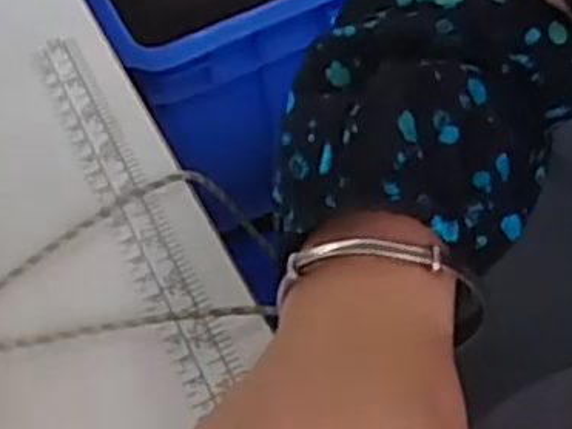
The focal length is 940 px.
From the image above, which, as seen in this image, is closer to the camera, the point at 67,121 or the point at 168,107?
the point at 67,121

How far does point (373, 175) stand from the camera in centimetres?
29.4

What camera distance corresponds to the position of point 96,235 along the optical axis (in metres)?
0.382

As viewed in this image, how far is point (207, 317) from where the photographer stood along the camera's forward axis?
35.3 cm

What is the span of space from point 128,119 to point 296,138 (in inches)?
5.06

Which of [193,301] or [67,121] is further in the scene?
[67,121]

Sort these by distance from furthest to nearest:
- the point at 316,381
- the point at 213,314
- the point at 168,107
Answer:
the point at 168,107, the point at 213,314, the point at 316,381

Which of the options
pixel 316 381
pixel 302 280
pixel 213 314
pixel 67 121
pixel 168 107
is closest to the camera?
pixel 316 381

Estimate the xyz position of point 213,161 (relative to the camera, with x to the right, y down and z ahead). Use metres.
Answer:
(-0.048, -0.035, 0.621)

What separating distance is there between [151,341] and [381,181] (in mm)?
115

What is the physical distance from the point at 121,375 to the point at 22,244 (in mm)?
72

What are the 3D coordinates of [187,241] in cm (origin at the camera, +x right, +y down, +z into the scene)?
(-3.9, 1.1, 37.9)

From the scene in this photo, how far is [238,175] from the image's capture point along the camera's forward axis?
654mm

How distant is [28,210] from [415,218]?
18.0 cm

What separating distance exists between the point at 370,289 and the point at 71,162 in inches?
7.28

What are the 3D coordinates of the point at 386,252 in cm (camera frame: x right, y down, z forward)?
(3.0, 1.1, 28.0)

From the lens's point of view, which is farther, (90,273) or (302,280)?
(90,273)

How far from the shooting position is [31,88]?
434 millimetres

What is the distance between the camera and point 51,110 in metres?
0.426

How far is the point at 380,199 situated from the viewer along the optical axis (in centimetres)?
28.8

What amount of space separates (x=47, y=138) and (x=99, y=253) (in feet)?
0.234

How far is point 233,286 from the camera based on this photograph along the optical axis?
0.364 meters

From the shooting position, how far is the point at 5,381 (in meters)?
0.348
